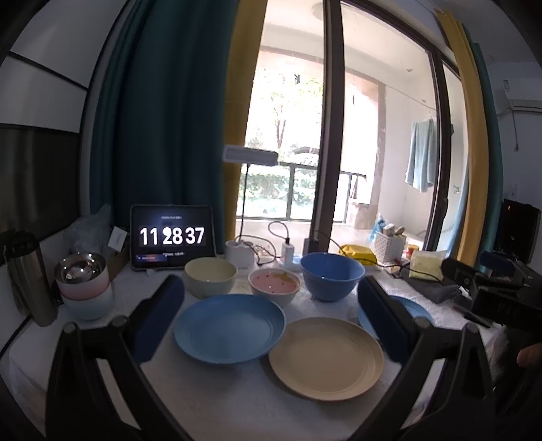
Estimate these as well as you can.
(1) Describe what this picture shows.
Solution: A gripper reaches toward a table by a tall window, where several bowls, two oval plates and a digital clock are set out between dark teal and yellow curtains.
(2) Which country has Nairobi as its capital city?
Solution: Kenya
(3) distance camera the clock @ [171, 236]
Give it in m. Roughly is fine. Leave out the unit.
Solution: 0.53
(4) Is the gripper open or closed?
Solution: It is open
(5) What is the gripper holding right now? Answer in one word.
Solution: Nothing
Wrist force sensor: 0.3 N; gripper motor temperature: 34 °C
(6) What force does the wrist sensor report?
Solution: 0.3 N
